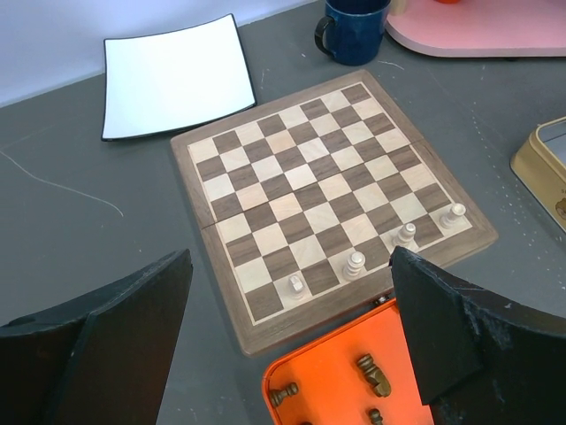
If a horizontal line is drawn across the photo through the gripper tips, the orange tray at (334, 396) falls below it.
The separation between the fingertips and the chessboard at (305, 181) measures 26.2cm.
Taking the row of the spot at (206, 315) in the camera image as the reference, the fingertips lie above it.
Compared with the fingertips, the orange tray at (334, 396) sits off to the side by 4.3cm to the right.
